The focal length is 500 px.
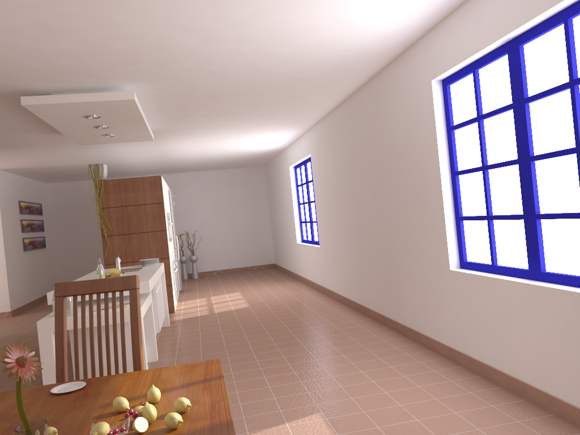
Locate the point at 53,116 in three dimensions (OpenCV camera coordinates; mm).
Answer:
(-2182, -928, 4636)

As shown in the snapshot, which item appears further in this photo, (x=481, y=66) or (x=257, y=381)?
(x=257, y=381)

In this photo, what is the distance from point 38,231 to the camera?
10.3 metres

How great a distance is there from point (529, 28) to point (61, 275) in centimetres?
1106

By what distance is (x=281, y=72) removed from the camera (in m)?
4.43

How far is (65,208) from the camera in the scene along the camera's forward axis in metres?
11.4

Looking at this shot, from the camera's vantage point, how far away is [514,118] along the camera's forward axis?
3013 mm

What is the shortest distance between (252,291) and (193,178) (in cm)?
433

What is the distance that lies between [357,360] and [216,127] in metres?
3.82

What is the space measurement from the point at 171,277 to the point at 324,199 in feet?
8.14

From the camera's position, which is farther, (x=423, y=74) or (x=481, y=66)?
(x=423, y=74)

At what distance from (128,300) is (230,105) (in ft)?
7.76

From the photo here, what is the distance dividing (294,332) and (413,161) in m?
2.25

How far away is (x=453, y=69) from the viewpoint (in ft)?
11.6

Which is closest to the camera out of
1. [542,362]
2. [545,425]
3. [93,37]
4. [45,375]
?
[545,425]

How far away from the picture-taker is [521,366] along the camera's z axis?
3.04 metres

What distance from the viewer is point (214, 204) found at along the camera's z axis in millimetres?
12073

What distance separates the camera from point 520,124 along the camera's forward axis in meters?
2.96

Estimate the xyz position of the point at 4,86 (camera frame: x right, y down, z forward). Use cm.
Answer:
(-229, -105, 404)

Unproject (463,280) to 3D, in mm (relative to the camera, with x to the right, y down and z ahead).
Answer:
(1248, 454, 3610)

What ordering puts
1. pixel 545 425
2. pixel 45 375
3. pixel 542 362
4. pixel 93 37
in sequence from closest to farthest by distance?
pixel 545 425 → pixel 542 362 → pixel 93 37 → pixel 45 375

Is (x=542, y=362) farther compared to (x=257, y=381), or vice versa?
(x=257, y=381)

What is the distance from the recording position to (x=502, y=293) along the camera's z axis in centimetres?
316
